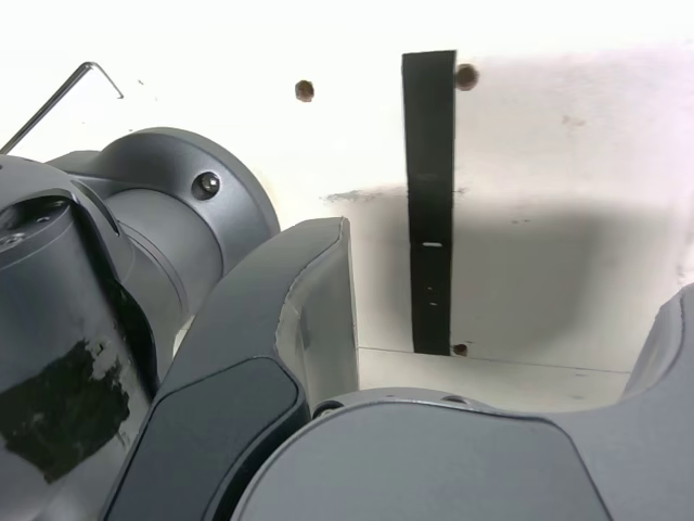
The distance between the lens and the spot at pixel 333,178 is 19.1 cm.
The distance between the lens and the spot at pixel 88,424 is 13.4 cm.
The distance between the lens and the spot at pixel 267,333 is 7.8 cm.
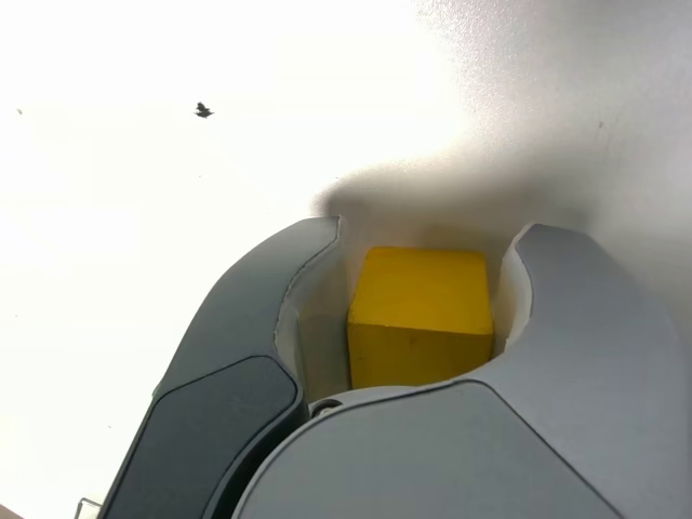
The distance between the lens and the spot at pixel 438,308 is 11.8 cm.
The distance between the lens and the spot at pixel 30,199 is 17.3 cm.
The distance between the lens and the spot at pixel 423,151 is 12.7 cm.
